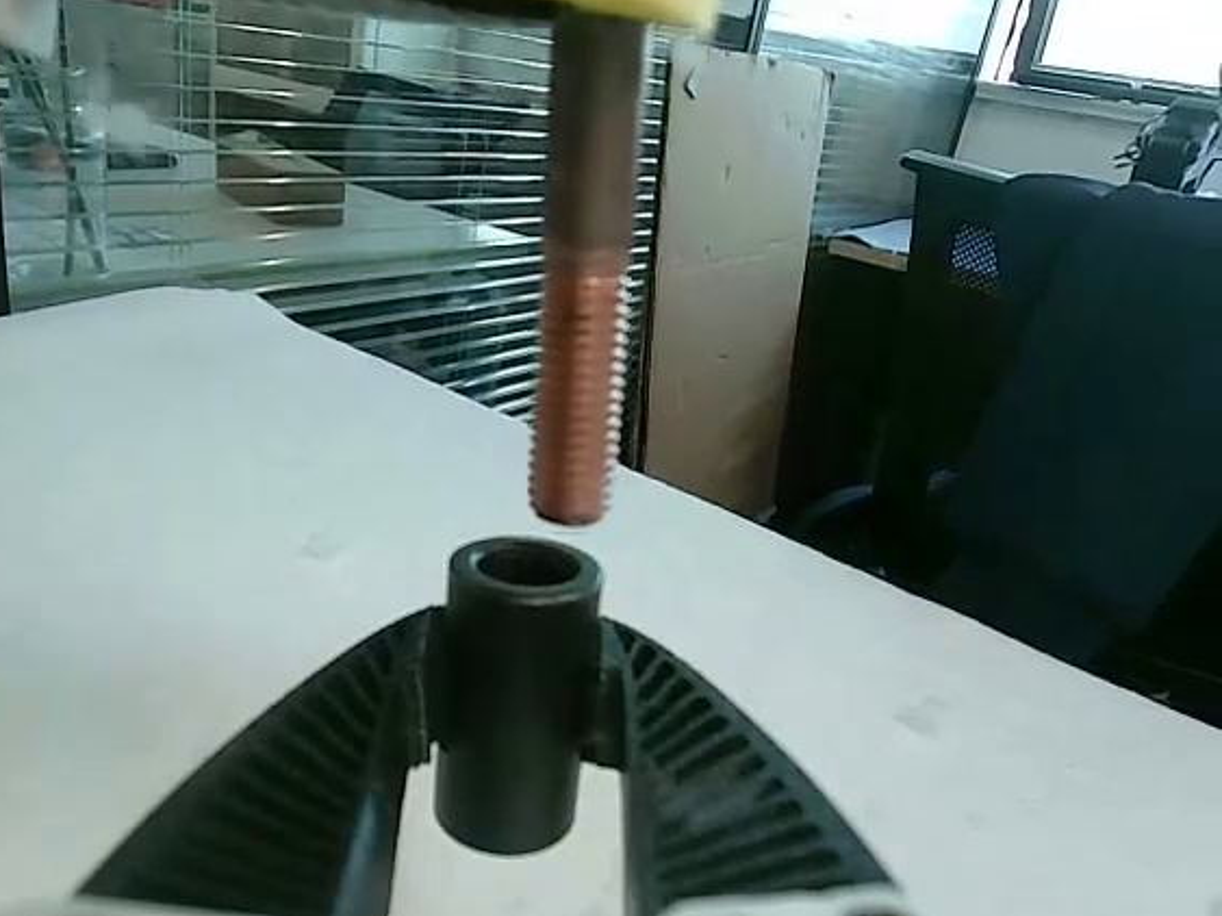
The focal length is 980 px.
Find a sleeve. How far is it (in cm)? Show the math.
Location: (522, 687)
Endpoints: (496, 855), (525, 537)
Apparent size = sqrt((525 - 496)^2 + (855 - 537)^2) = 319 px
Real size ≈ 4.3 cm
Distance from the camera = focal length * real size / apparent size = 980 * 4.3 / 319 = 13.2 cm
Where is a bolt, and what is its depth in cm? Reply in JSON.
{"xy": [569, 285], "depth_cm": 10.8}
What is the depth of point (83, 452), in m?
0.468
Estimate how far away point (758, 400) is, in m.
1.447
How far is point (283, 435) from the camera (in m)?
0.519
